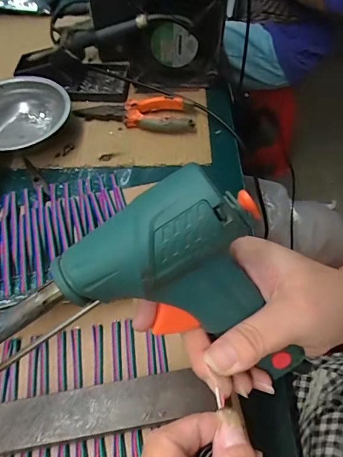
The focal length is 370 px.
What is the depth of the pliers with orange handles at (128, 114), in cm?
47.3
